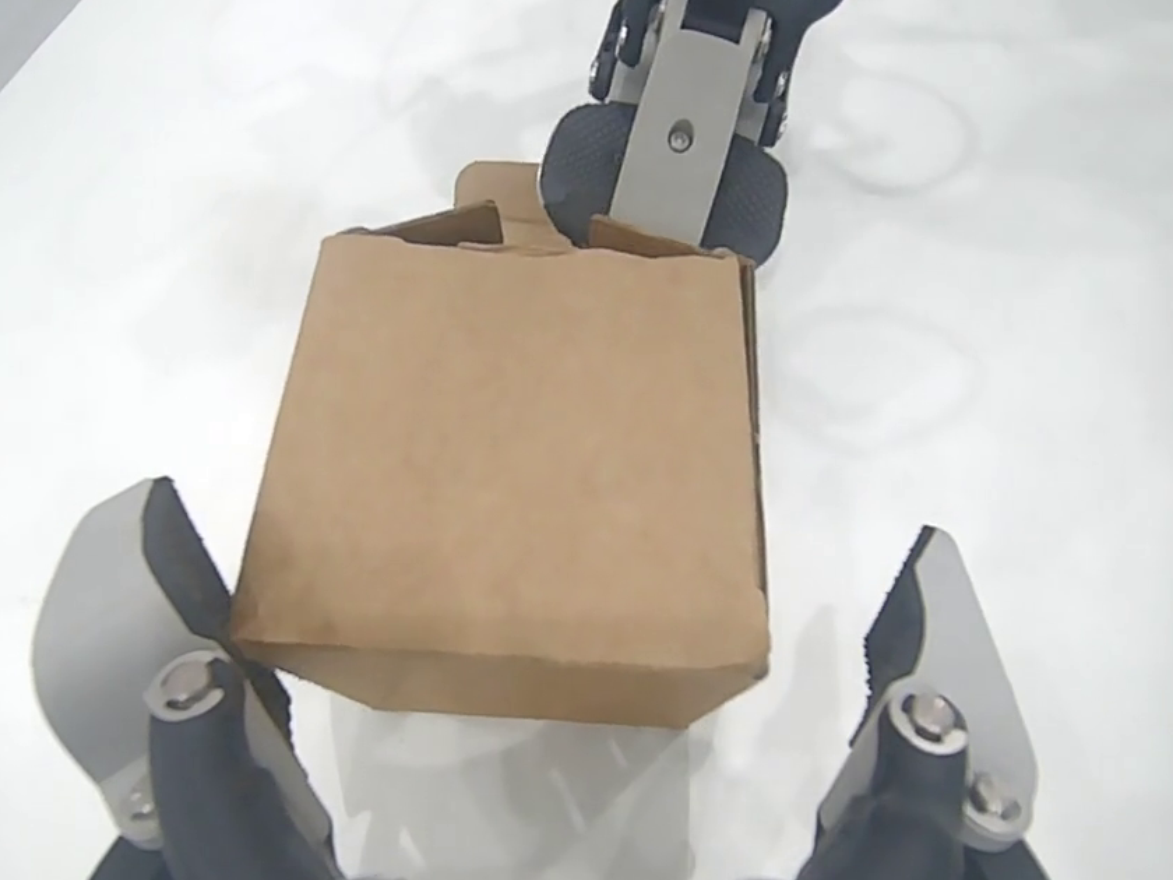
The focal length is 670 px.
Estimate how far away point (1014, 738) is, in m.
0.084
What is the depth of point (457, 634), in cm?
9.5
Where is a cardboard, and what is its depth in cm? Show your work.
Location: (508, 502)
Edge pixels: (277, 426), (757, 456)
Apparent size = √((757 − 277)² + (456 − 426)²) = 481 px
True size ≈ 7.8 cm
Depth = focal length × true size / apparent size = 670 × 7.8 / 481 = 10.9 cm
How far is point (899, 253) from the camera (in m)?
0.232
